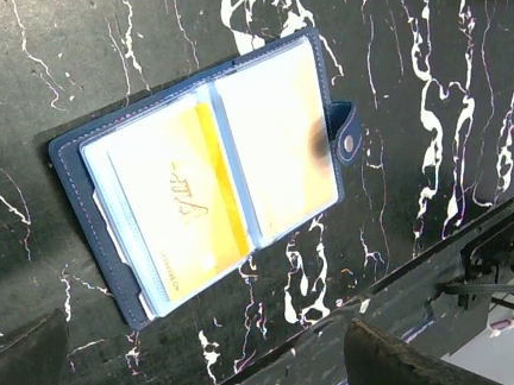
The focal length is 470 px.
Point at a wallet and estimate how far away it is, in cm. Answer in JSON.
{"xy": [195, 176], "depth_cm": 22.4}
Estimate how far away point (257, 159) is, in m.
0.242
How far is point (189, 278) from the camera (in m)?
0.240
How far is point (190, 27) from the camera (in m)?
0.212
